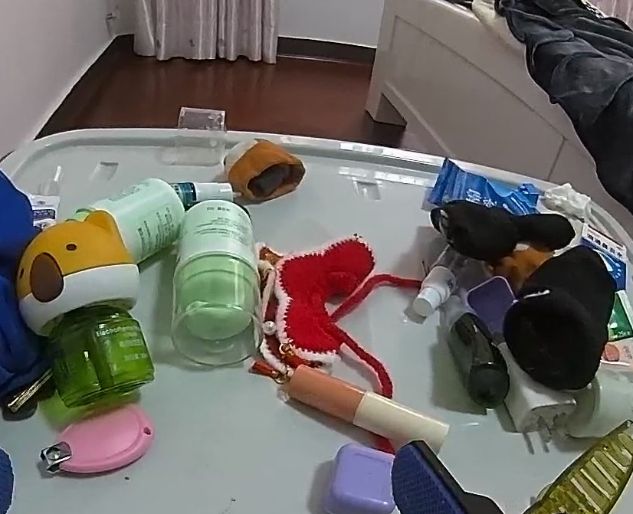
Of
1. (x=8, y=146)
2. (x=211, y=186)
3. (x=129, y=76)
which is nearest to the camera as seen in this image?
(x=211, y=186)

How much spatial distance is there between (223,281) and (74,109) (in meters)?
1.257

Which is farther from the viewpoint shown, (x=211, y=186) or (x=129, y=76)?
(x=129, y=76)

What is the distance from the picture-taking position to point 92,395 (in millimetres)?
180

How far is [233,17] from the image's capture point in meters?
1.681

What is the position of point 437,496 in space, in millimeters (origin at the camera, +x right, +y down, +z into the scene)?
(28, 48, 88)

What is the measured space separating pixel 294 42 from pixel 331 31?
0.176 m

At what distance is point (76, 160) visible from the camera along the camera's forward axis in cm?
37.5

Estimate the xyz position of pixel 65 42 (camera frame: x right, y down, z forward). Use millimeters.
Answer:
(-661, -639, 1104)

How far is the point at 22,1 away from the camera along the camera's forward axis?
0.783 m

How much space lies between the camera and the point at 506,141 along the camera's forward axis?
808mm

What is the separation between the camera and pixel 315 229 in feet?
1.144

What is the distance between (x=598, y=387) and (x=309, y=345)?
17.1 centimetres

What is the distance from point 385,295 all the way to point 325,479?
0.459 ft

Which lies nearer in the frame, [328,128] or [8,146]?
[8,146]

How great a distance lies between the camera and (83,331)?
182mm

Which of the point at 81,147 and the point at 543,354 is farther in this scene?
the point at 81,147

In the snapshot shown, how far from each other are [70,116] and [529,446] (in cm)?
134.8

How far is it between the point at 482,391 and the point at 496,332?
2.21 inches

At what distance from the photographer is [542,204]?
46.9cm

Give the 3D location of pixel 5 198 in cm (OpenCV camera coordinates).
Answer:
(-15.0, -3.4, 19.6)

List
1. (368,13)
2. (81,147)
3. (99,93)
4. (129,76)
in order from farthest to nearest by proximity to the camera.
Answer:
(368,13)
(129,76)
(99,93)
(81,147)

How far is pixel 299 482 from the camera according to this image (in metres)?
0.195
